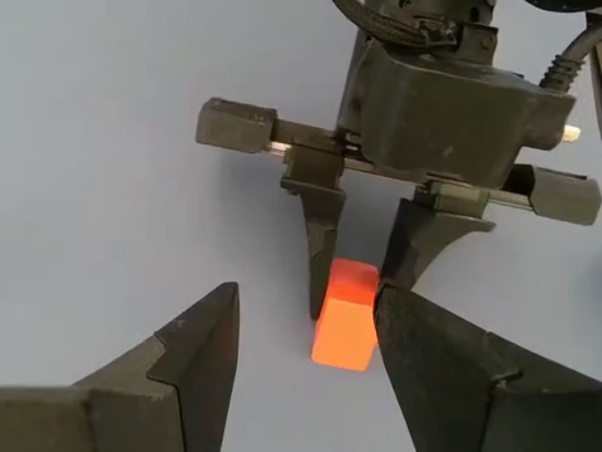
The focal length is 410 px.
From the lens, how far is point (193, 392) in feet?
0.21

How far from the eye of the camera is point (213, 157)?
24.0 centimetres

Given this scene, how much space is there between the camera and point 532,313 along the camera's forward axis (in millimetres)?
245

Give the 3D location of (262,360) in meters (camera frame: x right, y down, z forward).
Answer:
(-0.020, 0.070, 0.208)

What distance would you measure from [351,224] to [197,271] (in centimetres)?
9.4

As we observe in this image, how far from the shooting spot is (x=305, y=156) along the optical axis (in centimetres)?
18.3

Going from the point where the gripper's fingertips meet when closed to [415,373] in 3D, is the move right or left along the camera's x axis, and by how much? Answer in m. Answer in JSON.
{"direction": "right", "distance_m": 0.021}

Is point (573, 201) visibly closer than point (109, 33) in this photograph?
Yes

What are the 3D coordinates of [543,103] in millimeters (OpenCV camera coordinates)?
(83, -42, 146)

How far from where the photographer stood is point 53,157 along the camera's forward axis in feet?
0.73

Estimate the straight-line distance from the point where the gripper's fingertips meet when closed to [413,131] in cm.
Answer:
6.7

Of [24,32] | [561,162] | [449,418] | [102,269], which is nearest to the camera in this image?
[449,418]

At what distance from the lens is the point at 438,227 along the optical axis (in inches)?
7.39

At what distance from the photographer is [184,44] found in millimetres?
260

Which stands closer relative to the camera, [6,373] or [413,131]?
[413,131]

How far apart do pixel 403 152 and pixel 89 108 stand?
19.3cm

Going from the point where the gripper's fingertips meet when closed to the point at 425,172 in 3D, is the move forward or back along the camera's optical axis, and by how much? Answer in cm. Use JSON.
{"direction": "forward", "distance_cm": 3.1}

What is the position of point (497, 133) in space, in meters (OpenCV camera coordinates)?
(0.063, -0.030, 0.135)

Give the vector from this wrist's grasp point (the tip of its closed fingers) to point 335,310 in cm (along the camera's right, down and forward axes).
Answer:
(1.5, 2.1, 9.0)

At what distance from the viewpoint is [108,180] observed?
224 millimetres

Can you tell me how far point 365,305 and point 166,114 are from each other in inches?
6.36

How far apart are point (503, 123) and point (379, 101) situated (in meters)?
0.04

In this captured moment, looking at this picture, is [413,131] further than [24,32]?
No

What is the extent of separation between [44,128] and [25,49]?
5.8cm

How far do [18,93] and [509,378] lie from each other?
0.918 feet

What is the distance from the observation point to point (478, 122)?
134mm

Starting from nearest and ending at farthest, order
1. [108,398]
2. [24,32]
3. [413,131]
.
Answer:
[108,398], [413,131], [24,32]
